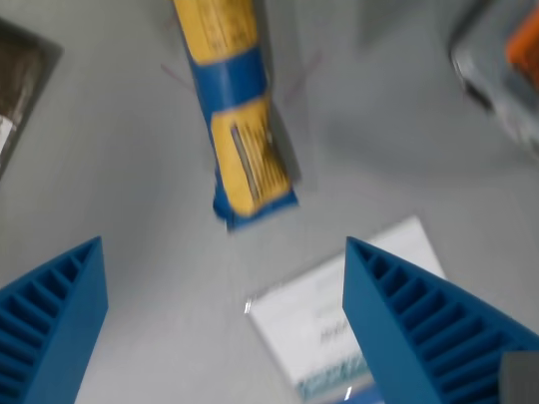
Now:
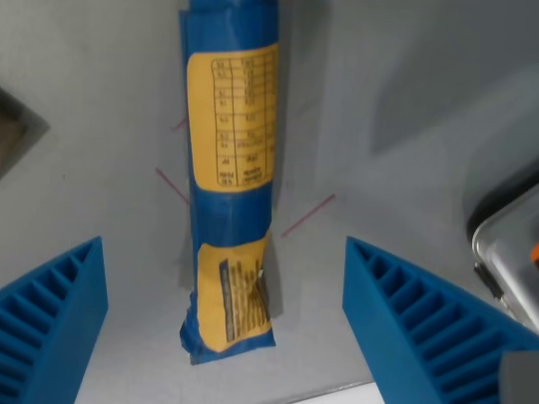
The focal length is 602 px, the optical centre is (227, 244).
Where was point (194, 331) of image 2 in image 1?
[224, 201]
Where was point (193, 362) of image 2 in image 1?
[229, 228]
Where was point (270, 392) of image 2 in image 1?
[308, 254]
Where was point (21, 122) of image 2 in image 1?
[39, 49]
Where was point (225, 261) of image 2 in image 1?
[234, 125]
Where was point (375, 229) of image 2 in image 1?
[366, 77]
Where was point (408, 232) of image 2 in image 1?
[397, 72]
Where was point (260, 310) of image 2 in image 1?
[277, 170]
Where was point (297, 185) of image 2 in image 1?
[286, 51]
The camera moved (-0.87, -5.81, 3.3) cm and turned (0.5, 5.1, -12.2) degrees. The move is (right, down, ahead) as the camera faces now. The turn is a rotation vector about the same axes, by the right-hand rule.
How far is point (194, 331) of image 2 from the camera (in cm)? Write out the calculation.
Same point in image 1: (224, 201)
Lens distortion: small
Corrected for the turn = (224, 201) rotated by (-0.5, -5.1, 12.2) degrees = (179, 201)
Parallax in y = 201 - 331 = -130 px
Pixels from centre = 201 - 244 = -43 px
Depth = (focal length * move down - pixels from centre * move ahead) / parallax = (602 * (-5.81) - (-43) * 3.3) / (-130) = (-3497.62 - (-141.9)) / (-130) = -3355.72 / (-130) = 25.8 cm
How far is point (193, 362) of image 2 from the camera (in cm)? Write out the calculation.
Same point in image 1: (229, 228)
Lens distortion: small
Corrected for the turn = (229, 228) rotated by (-0.5, -5.1, 12.2) degrees = (178, 228)
Parallax in y = 228 - 362 = -134 px
Pixels from centre = 228 - 244 = -16 px
Depth = (focal length * move down - pixels from centre * move ahead) / parallax = (602 * (-5.81) - (-16) * 3.3) / (-134) = (-3497.62 - (-52.8)) / (-134) = -3444.82 / (-134) = 25.7 cm
